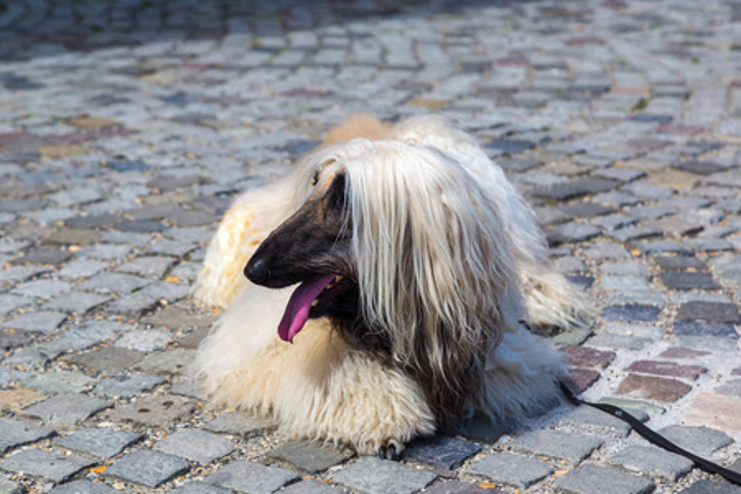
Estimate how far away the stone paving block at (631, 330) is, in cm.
455.5
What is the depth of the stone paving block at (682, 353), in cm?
428.9
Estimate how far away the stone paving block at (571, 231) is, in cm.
576.6
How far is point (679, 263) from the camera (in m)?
5.309
